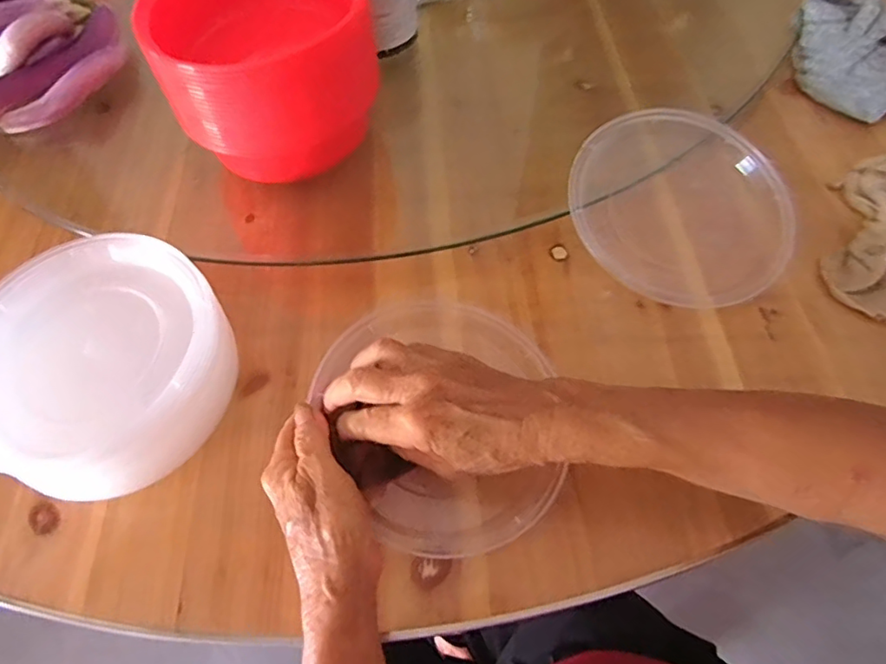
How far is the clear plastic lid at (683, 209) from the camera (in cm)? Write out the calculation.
Opposite edges: (569, 212), (796, 212)
True size ≈ 18.0 cm
Apparent size = 796 - 569 = 227 px
Focal length ≈ 560 px
Distance = focal length · true size / apparent size = 560 · 18.0 / 227 = 44.4 cm
